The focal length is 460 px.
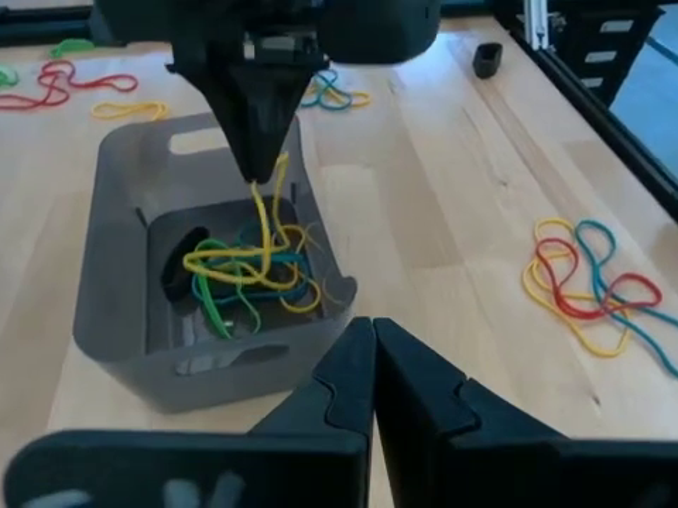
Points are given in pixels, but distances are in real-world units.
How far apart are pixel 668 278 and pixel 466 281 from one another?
14.8 centimetres

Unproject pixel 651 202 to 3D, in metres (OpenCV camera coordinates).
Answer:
(0.264, -0.043, 0.398)

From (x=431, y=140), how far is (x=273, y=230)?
0.192 m

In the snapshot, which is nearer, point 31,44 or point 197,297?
point 197,297

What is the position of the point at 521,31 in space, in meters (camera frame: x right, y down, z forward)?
(0.240, -0.293, 0.615)

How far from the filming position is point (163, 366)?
211 mm

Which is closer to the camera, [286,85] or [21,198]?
[286,85]

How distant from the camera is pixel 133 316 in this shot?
0.286m

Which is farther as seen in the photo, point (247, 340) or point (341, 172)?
point (341, 172)

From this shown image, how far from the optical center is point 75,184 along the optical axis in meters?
0.398

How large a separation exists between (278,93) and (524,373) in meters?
0.222

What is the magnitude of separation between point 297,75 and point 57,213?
0.852ft

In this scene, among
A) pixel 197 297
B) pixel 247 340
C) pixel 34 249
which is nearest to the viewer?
pixel 247 340

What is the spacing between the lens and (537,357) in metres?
0.296

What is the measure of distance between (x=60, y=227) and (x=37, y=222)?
0.87 inches

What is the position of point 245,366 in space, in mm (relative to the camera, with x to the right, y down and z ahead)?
(-49, 58, 233)

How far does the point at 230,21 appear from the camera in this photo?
0.742 ft

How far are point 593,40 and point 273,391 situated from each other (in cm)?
71.6

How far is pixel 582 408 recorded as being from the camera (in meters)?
0.274

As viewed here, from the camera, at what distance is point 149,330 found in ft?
0.977

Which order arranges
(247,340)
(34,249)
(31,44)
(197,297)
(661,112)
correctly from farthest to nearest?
(661,112)
(31,44)
(34,249)
(197,297)
(247,340)

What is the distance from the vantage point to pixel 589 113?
487 millimetres

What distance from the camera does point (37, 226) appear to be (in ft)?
1.186
